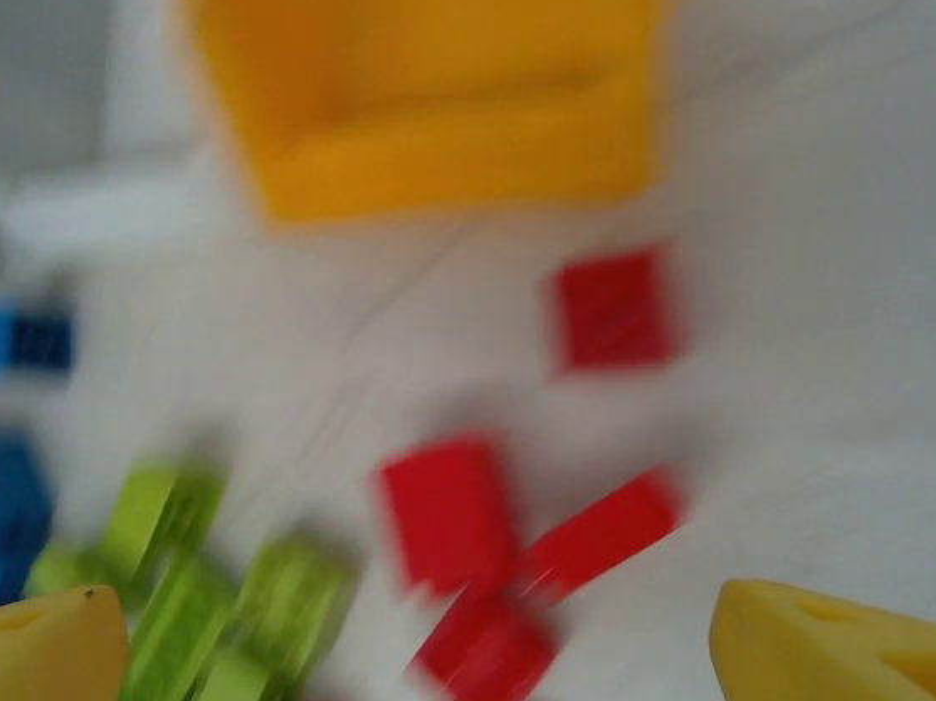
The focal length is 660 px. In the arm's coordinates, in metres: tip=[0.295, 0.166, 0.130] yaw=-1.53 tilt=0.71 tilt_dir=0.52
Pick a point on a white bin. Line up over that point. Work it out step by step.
White bin: pixel (63, 216)
Spot straight below the gripper: (538, 550)
Gap right in the image ~ -0.167 m
Gap up in the image ~ 0.116 m
Image right, in the arm's axes = (cos(yaw), sin(yaw)) = (cos(-1.53), sin(-1.53)) = (0.041, -0.999)
Image up, in the arm's axes = (-sin(yaw), cos(yaw)) = (0.999, 0.041)
Move = gap right * image right + gap up * image up = -0.167 * (0.041, -0.999) + 0.116 * (0.999, 0.041) = (0.109, 0.172) m
Goal = tip + move = (0.295, 0.166) + (0.109, 0.172) = (0.404, 0.338) m
Length of the move = sqrt(0.109**2 + 0.172**2) = 0.204 m
Lined up before the move (within 0.02 m)? 0.204 >= 0.02, so no
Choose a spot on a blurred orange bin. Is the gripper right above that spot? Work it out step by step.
Blurred orange bin: pixel (447, 150)
Spot straight below the gripper: (538, 550)
Gap right in the image ~ -0.018 m
Gap up in the image ~ 0.111 m
Image right, in the arm's axes = (cos(yaw), sin(yaw)) = (cos(-1.53), sin(-1.53)) = (0.041, -0.999)
Image up, in the arm's axes = (-sin(yaw), cos(yaw)) = (0.999, 0.041)
Move = gap right * image right + gap up * image up = -0.018 * (0.041, -0.999) + 0.111 * (0.999, 0.041) = (0.110, 0.023) m
Goal = tip + move = (0.295, 0.166) + (0.110, 0.023) = (0.405, 0.189) m
Length of the move = sqrt(0.110**2 + 0.023**2) = 0.112 m
Lined up (within 0.02 m)? 0.112 >= 0.02, so no
